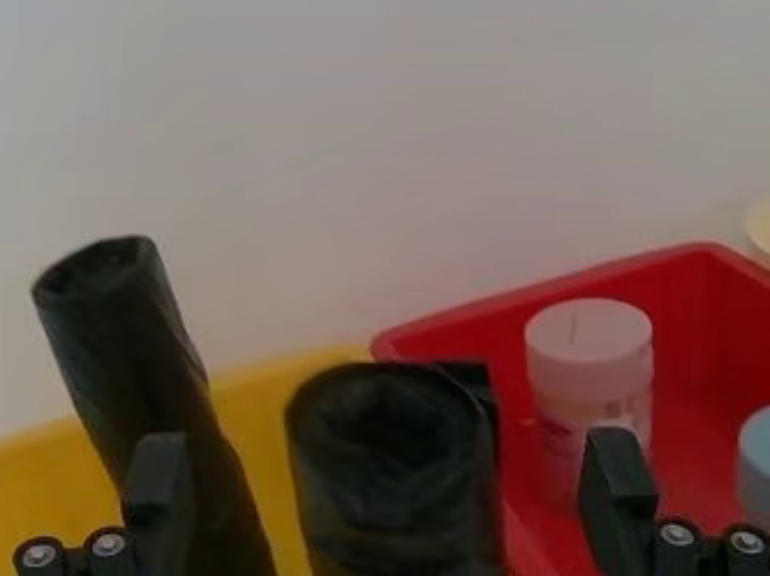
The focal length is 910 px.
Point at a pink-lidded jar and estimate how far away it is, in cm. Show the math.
Position in the image: (593, 368)
Opposite edges: (534, 404), (649, 397)
Apparent size = √((649 − 534)² + (404 − 397)²) = 115 px
True size ≈ 4.8 cm
Depth = focal length × true size ÷ apparent size = 910 × 4.8 ÷ 115 = 38.0 cm
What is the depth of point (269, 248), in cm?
45.3
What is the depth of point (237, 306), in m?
0.47
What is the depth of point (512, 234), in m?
0.50
